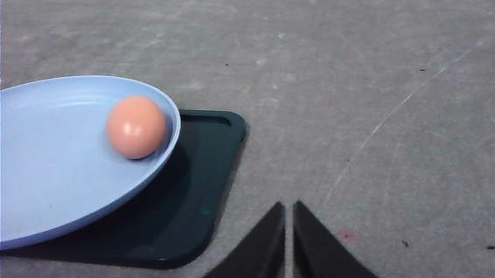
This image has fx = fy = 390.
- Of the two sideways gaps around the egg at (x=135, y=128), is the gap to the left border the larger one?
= no
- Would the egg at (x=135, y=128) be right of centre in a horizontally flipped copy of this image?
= yes
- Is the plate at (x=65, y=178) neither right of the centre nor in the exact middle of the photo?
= yes
